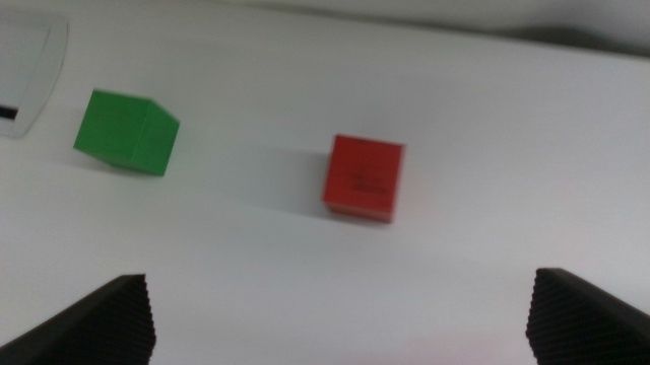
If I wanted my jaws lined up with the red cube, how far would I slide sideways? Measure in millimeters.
Right by 19 mm.
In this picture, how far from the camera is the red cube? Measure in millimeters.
Approx. 316 mm.
